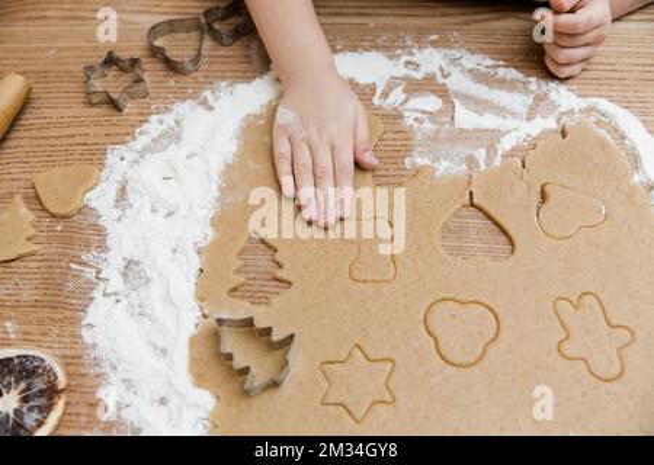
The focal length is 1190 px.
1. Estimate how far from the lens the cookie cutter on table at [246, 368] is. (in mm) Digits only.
943
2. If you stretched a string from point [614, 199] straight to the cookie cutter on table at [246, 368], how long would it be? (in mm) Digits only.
347
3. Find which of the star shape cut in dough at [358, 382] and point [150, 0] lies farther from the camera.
point [150, 0]
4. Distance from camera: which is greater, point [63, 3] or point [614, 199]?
point [63, 3]
